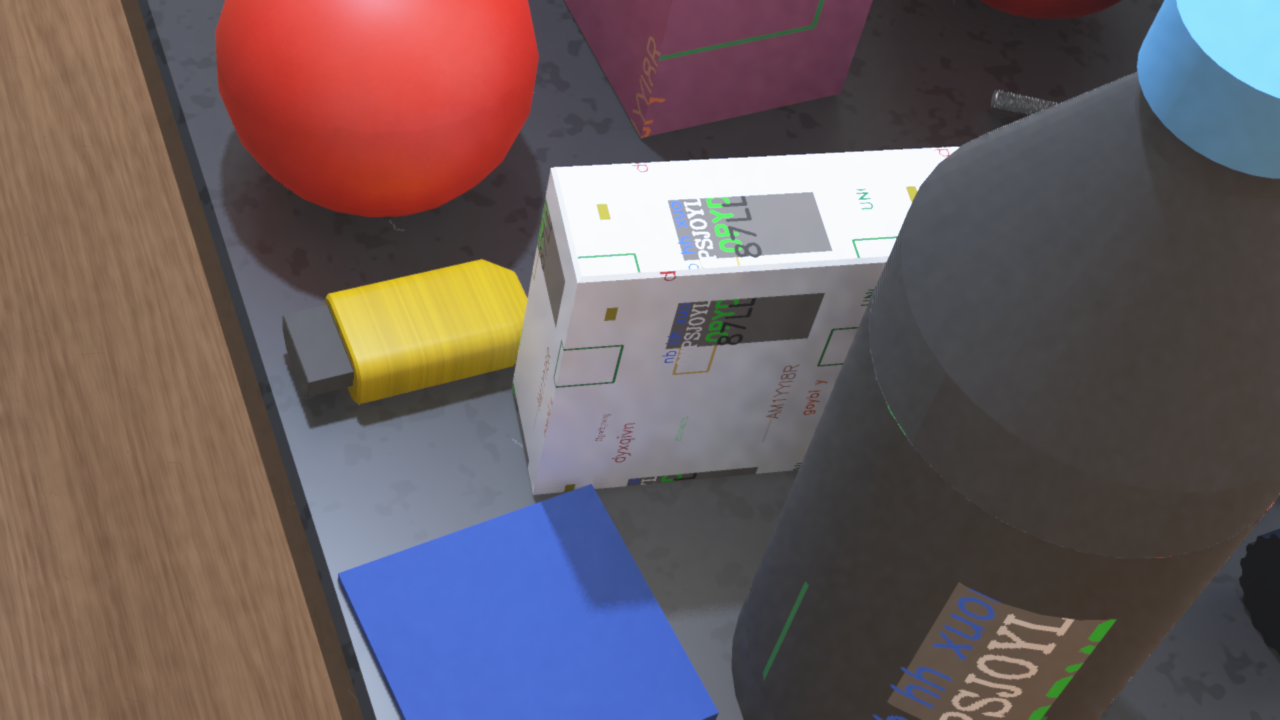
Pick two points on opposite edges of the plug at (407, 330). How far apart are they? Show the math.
Actual size ≈ 2.4 cm
Endpoints: (396, 279), (421, 388)
Size in the image = √((421 - 396)² + (388 - 279)²) = 112 px
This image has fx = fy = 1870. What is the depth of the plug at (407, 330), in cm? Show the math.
Depth = focal length × actual size / size in the image = 1870 × 2.4 / 112 = 40.1 cm
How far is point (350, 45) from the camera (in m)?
0.380
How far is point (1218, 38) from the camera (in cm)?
23.0
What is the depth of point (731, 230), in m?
0.346
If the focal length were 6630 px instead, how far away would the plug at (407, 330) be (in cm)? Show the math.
Depth = focal length × actual size / size in the image = 6630 × 2.4 / 112 = 142.1 cm
